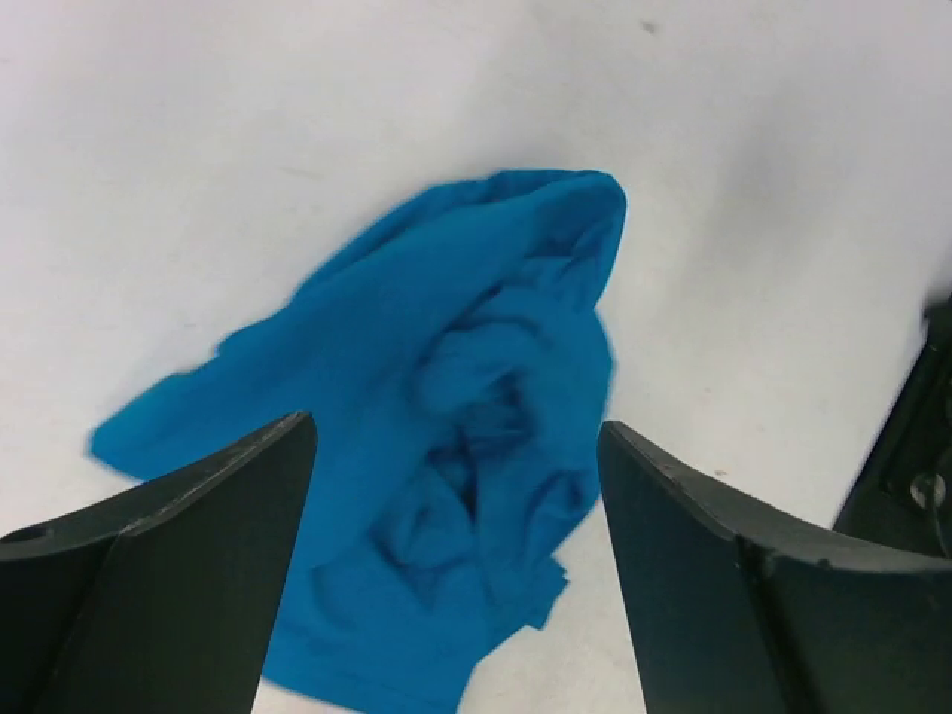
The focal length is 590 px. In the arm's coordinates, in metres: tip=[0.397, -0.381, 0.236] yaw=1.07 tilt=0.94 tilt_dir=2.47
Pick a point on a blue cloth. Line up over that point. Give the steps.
Blue cloth: pixel (444, 353)
Going straight down, the gripper lands at: (391, 403)
Offset right in the picture ≈ 0.028 m
Offset up in the picture ≈ 0.029 m
Picture right, in the arm's axes = (cos(yaw), sin(yaw)) = (cos(1.07), sin(1.07)) = (0.480, 0.877)
Picture up, in the arm's axes = (-sin(yaw), cos(yaw)) = (-0.877, 0.480)
Move = offset right · picture right + offset up · picture up = 0.028 · (0.480, 0.877) + 0.029 · (-0.877, 0.480) = (-0.012, 0.038) m
New position = tip + move = (0.397, -0.381) + (-0.012, 0.038) = (0.385, -0.343) m
Length of the move = √((-0.012)² + 0.038²) = 0.040 m
Already lined up (within 0.02 m)? 0.040 ≥ 0.02, so no
